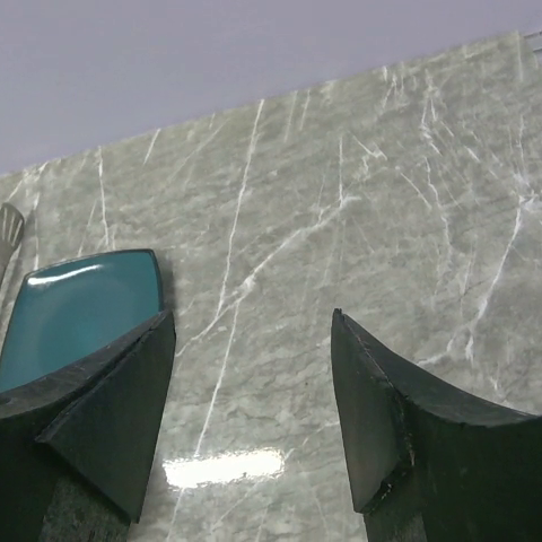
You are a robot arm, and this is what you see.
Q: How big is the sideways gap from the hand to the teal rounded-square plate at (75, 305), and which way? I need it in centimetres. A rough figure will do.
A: It's 21 cm to the left.
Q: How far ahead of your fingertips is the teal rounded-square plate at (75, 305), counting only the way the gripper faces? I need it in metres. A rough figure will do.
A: Roughly 0.20 m.
